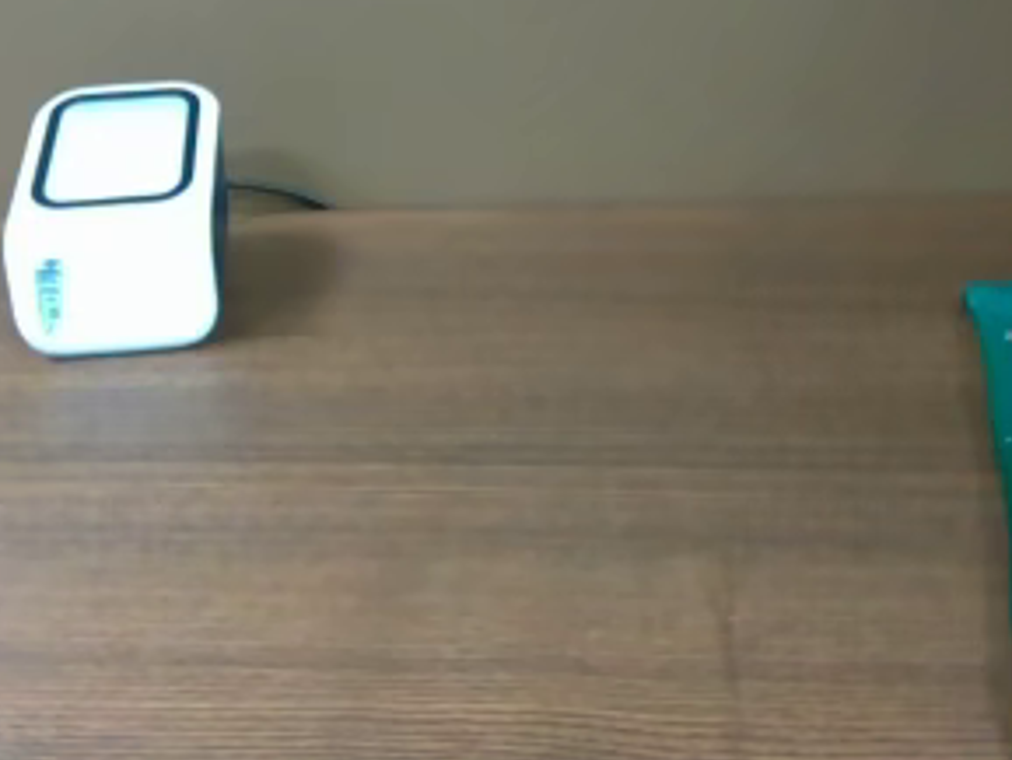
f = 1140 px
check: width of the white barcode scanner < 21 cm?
yep

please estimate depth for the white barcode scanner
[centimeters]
Looking through the camera, the white barcode scanner is about 50.8 cm away.

